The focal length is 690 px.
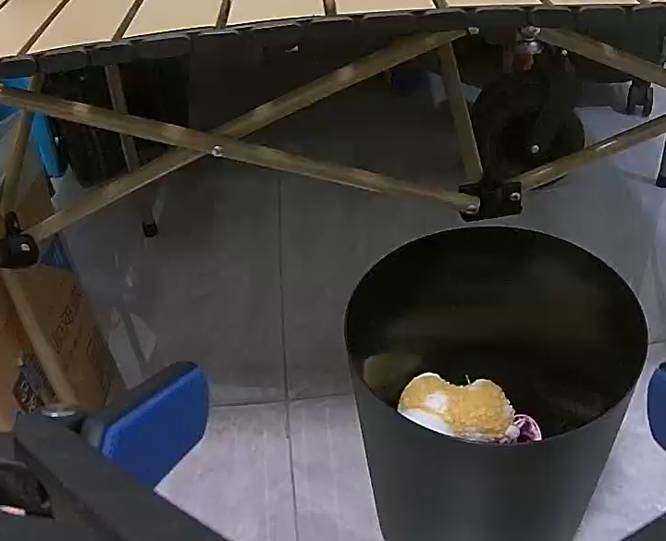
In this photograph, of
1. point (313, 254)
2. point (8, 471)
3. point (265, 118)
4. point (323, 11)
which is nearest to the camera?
point (8, 471)

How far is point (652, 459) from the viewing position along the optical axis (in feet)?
2.190

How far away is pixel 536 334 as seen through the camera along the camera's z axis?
0.598 meters

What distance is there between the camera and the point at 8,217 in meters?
0.551

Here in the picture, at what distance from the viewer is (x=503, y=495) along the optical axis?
439 millimetres

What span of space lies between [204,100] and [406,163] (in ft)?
1.557

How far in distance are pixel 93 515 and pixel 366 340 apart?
488mm

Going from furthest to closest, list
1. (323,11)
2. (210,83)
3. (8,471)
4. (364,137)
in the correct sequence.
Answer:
(210,83) > (364,137) > (323,11) > (8,471)

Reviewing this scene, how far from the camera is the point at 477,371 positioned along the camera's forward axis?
0.648 meters

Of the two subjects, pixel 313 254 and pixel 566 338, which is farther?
pixel 313 254

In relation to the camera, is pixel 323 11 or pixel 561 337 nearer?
pixel 323 11

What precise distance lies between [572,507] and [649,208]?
65.8cm

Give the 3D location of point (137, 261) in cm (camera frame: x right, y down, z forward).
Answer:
(-29.5, -1.0, 101.3)

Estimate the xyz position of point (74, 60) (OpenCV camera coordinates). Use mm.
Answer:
(-147, -112, 354)

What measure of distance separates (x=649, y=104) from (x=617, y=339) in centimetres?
87.8

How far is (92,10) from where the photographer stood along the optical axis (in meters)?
0.398

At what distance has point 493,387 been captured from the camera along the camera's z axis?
0.617 metres

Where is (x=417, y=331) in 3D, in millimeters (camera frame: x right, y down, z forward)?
(75, 55, 612)

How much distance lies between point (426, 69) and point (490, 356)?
0.909m

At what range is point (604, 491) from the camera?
649 millimetres

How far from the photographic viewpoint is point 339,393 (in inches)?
31.35

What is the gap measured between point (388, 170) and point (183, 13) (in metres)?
0.783

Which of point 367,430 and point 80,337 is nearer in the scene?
point 367,430
